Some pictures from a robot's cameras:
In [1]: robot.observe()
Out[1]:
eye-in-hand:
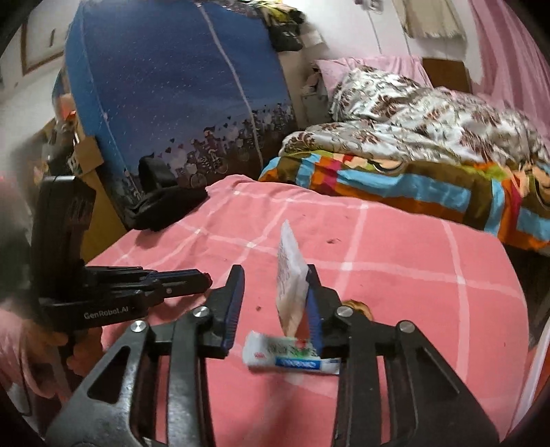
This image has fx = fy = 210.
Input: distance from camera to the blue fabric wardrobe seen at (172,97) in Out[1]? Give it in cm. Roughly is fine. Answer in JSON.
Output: {"estimate_cm": 80}
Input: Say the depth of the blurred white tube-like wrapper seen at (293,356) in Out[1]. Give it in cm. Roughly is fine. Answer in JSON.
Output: {"estimate_cm": 11}
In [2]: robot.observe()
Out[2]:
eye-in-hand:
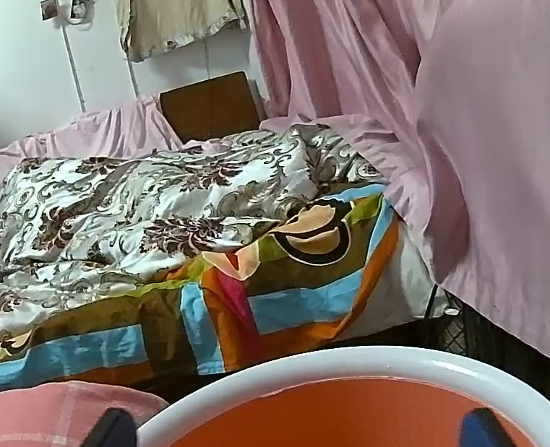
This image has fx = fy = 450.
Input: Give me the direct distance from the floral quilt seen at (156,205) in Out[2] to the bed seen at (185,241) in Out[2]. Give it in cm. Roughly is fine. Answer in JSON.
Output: {"estimate_cm": 22}
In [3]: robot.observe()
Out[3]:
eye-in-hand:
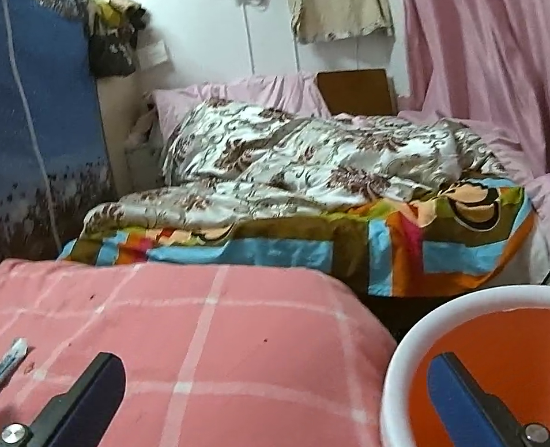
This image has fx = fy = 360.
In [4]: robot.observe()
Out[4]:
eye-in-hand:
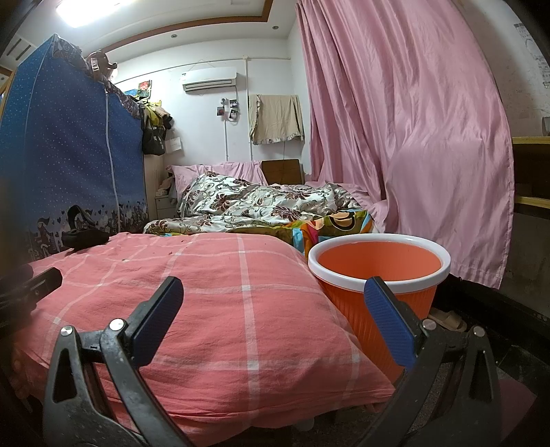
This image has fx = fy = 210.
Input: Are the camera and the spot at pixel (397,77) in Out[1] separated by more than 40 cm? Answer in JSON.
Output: {"estimate": true}
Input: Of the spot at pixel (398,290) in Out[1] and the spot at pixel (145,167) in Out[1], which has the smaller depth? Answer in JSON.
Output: {"estimate": "spot at pixel (398,290) in Out[1]"}
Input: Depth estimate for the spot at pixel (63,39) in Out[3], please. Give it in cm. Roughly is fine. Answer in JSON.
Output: {"estimate_cm": 145}
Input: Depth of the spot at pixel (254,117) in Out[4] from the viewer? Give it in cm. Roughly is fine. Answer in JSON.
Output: {"estimate_cm": 267}
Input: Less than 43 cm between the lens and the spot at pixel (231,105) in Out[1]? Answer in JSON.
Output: {"estimate": false}
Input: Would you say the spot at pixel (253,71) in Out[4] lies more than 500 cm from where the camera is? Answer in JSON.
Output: {"estimate": false}
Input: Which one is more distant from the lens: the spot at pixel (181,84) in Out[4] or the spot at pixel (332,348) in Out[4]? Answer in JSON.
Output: {"estimate": "spot at pixel (181,84) in Out[4]"}
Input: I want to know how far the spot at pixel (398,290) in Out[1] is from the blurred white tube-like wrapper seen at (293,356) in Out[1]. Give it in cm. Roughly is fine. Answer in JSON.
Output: {"estimate_cm": 9}
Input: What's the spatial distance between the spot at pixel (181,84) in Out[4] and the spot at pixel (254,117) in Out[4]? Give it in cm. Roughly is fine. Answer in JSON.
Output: {"estimate_cm": 122}
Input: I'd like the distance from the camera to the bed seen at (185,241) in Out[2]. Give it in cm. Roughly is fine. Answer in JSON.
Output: {"estimate_cm": 86}
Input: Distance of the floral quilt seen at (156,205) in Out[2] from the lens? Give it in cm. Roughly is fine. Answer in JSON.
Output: {"estimate_cm": 103}
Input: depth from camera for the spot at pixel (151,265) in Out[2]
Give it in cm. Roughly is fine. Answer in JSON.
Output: {"estimate_cm": 80}
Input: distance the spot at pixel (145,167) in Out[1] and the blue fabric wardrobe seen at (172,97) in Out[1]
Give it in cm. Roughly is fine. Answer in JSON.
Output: {"estimate_cm": 68}
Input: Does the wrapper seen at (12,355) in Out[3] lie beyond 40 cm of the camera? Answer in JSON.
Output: {"estimate": false}
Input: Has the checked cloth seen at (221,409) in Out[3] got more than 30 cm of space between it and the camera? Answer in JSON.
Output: {"estimate": false}
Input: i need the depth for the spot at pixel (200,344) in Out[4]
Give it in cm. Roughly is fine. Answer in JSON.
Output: {"estimate_cm": 16}
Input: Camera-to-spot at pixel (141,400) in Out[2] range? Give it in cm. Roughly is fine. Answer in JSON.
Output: {"estimate_cm": 42}
